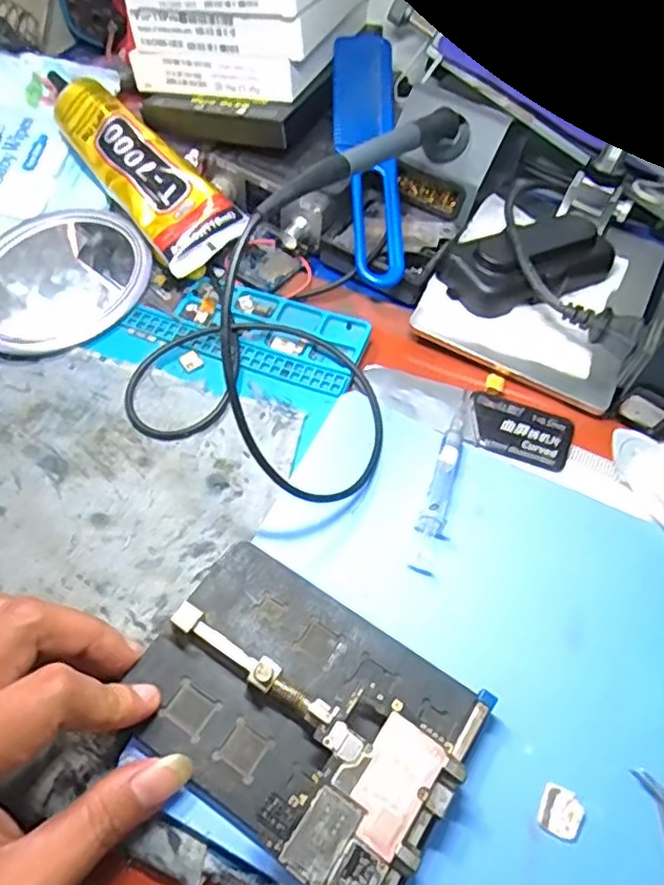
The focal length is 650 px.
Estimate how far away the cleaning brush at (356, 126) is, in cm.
41.0
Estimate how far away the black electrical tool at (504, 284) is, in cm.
38.9
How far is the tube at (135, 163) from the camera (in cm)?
39.6
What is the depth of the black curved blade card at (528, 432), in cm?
34.7
